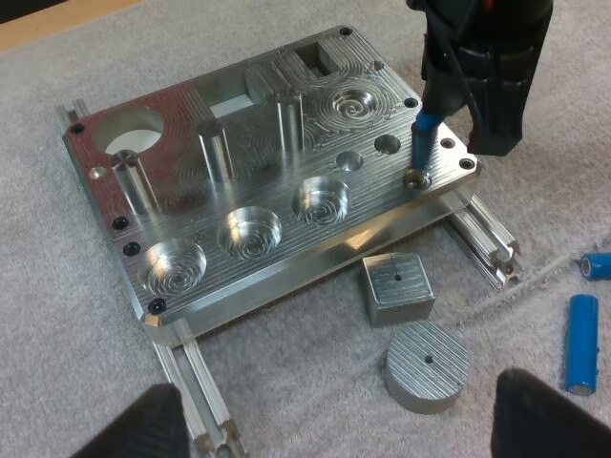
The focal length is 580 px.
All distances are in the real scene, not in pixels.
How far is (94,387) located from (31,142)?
23.3cm

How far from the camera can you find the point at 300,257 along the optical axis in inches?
14.31

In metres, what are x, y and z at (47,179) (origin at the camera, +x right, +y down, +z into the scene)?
(-0.216, -0.048, 0.469)

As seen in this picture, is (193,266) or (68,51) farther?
(68,51)

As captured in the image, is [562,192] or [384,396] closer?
[384,396]

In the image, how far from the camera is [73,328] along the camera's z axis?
396mm

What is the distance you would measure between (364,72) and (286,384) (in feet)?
0.794

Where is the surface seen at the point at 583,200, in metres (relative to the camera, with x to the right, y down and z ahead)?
(0.205, -0.030, 0.450)

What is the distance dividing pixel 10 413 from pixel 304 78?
306mm

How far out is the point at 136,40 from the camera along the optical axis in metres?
0.565

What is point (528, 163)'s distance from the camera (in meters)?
0.472

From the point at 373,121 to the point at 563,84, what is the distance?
21.2cm

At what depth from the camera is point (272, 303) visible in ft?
1.327

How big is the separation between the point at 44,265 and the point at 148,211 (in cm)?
10.7

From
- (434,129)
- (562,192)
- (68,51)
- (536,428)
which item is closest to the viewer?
(536,428)

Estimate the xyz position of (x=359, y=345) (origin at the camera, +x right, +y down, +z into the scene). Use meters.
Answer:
(0.028, 0.071, 0.387)

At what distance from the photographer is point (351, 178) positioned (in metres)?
0.393

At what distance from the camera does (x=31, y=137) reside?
49.5 centimetres

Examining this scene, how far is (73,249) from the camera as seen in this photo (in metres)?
0.432

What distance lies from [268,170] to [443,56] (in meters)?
0.148

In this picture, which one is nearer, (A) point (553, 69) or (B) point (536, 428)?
(B) point (536, 428)

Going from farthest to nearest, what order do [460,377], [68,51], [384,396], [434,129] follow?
[68,51]
[434,129]
[384,396]
[460,377]

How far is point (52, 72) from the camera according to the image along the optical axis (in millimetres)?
540
